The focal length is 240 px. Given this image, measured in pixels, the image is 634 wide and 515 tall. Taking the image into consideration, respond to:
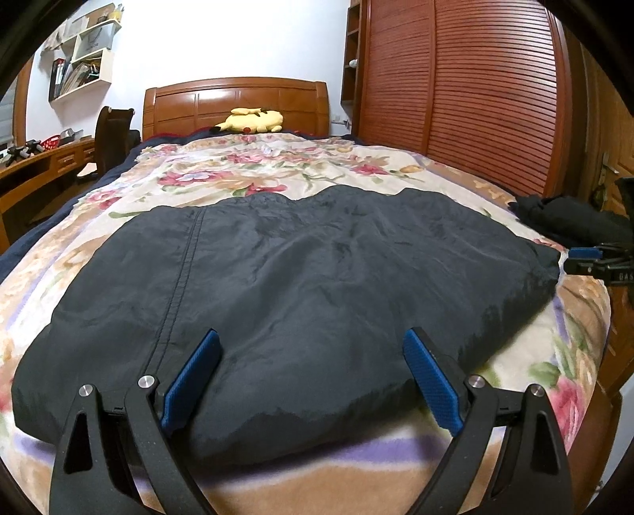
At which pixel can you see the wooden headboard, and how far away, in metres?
(237,99), 1.417 metres

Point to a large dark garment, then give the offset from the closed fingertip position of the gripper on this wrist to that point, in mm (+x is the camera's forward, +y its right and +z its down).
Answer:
(308,277), offset (37, -1, -28)

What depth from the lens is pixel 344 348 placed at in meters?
0.118

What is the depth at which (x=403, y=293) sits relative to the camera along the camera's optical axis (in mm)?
157

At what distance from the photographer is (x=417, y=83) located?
3.171 ft

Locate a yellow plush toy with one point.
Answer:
[250,121]

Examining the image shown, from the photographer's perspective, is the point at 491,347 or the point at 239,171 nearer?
the point at 491,347

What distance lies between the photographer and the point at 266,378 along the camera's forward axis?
3.94 inches

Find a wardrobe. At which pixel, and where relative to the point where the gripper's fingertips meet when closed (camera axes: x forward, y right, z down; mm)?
(475, 99), offset (564, 714, -759)

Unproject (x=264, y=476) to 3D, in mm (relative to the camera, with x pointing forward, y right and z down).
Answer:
(81, -21, 97)

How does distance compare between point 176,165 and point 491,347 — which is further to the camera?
point 176,165

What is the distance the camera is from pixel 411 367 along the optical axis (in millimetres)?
102

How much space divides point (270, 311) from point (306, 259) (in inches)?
2.31

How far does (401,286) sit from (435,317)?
0.033 m

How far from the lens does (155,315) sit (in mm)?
122

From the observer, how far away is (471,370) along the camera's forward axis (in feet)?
0.410

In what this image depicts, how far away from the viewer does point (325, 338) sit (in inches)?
4.78

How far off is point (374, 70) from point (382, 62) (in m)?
0.106

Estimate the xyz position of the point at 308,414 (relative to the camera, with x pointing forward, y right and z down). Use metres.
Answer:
(0.091, -0.001, 0.062)

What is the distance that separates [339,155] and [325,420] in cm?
101.1

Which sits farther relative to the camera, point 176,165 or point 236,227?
point 176,165
